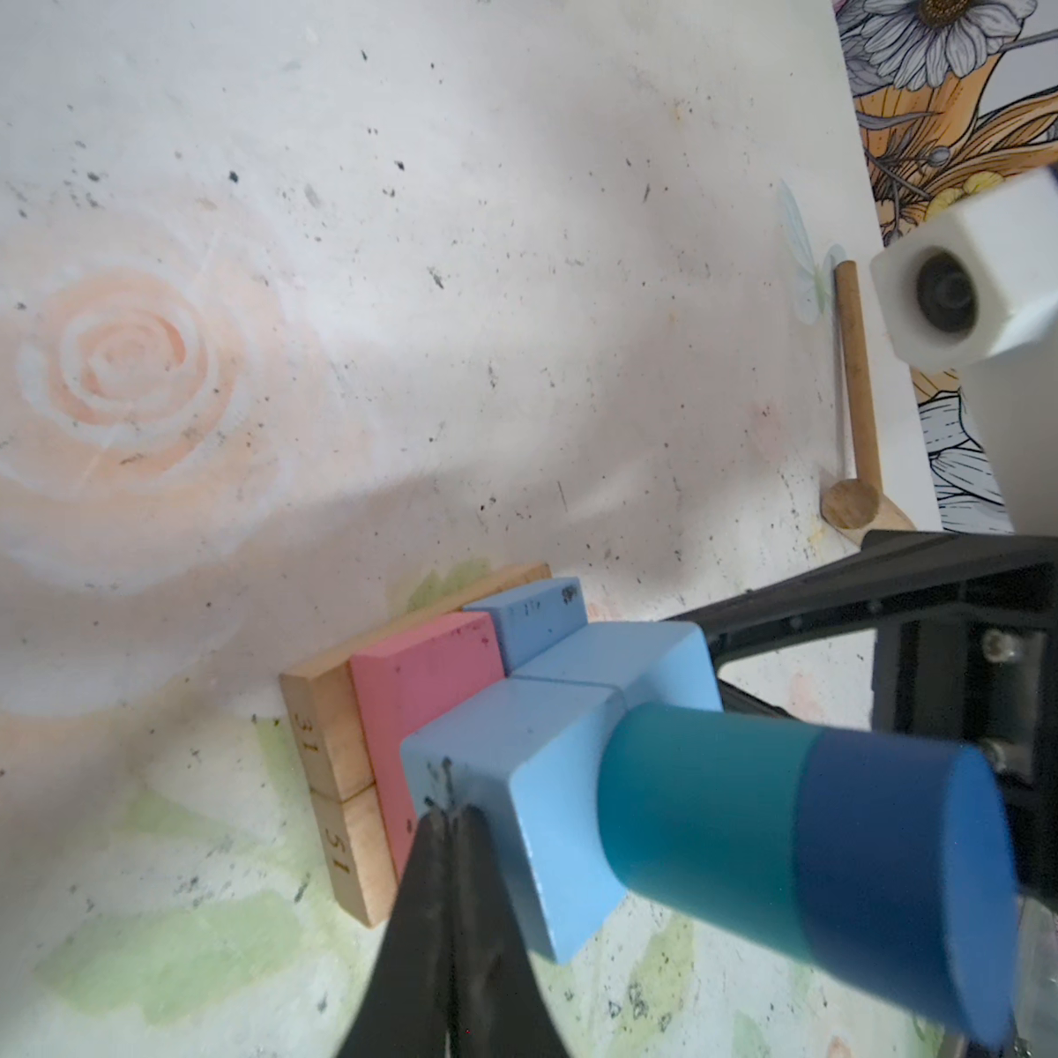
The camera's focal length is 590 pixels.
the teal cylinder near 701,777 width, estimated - 1.1 inches.
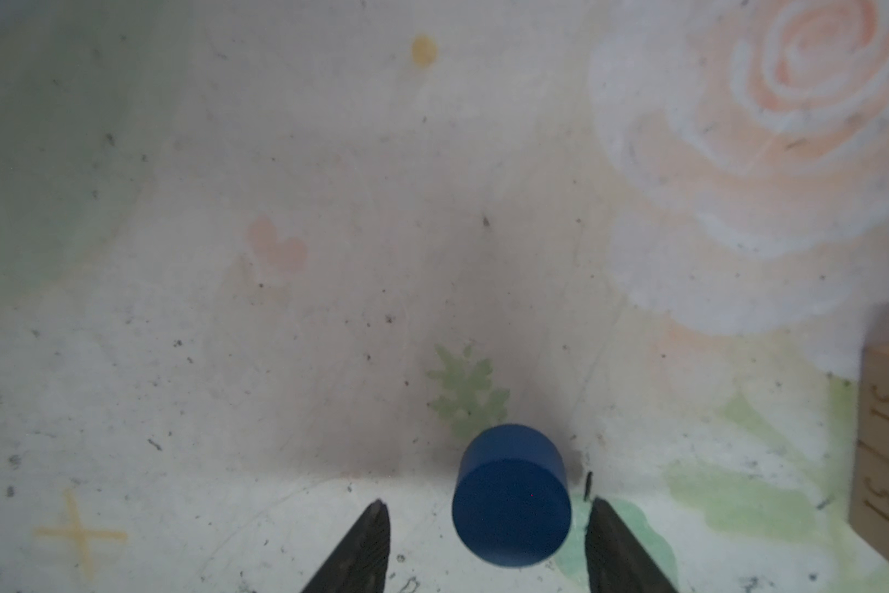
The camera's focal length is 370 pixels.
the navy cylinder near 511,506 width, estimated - 1.1 inches.
